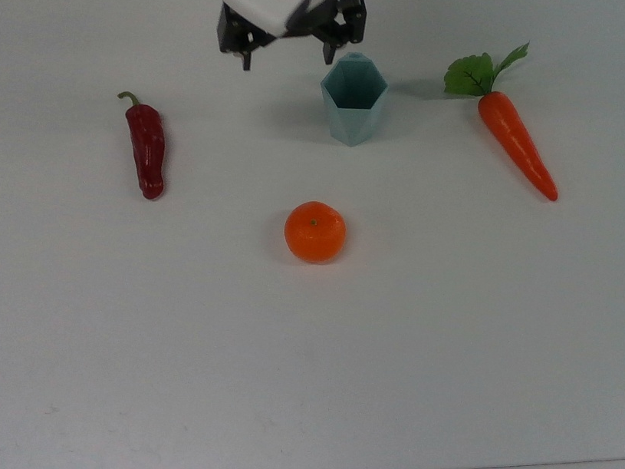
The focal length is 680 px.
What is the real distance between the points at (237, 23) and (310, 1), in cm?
10.9
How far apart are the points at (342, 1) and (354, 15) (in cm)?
1.9
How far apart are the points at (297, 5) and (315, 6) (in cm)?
5.8
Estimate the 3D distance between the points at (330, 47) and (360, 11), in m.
0.069
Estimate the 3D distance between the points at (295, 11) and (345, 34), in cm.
16.4
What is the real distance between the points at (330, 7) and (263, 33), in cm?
8.3
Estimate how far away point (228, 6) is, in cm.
66.2
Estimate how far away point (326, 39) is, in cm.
71.3
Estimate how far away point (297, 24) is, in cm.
64.4
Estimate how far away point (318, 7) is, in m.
0.626
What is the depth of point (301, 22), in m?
0.641
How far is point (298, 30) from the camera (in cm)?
69.9
